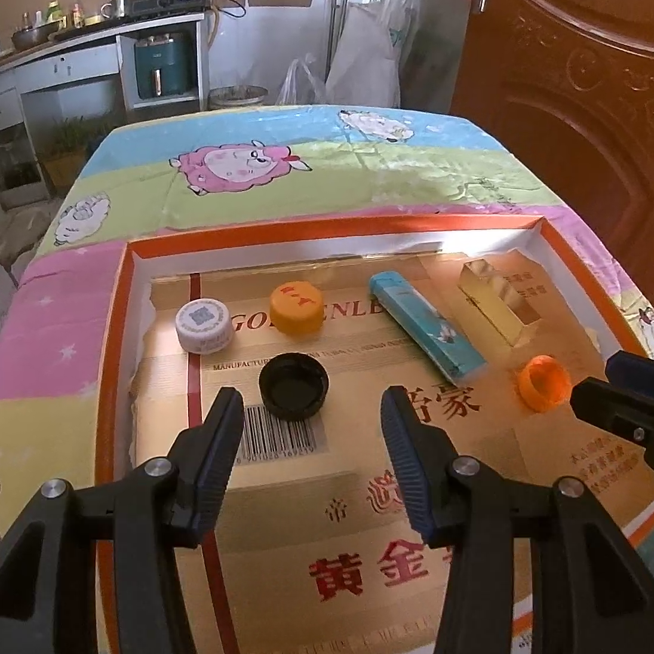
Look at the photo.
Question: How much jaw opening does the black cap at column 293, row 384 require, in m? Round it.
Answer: Roughly 0.03 m.

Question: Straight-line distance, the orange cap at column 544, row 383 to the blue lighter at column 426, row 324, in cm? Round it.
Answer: Roughly 8 cm.

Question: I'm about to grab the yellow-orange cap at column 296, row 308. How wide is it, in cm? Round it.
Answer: Roughly 3 cm.

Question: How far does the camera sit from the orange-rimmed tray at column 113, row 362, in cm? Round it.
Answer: Roughly 15 cm.

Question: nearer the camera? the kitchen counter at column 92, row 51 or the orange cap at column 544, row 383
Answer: The orange cap.

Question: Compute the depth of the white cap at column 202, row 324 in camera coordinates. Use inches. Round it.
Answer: Roughly 7 in.

